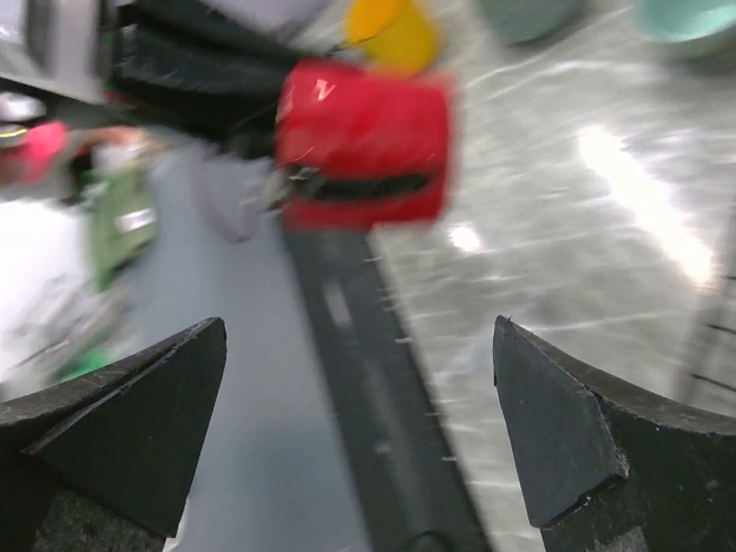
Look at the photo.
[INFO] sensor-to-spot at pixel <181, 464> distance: 116 millimetres.
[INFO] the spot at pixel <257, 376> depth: 586 millimetres.
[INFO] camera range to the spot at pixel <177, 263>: 773 millimetres.
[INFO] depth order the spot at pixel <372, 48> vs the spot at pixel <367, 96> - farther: The spot at pixel <372, 48>.
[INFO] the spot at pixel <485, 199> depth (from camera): 460 millimetres.
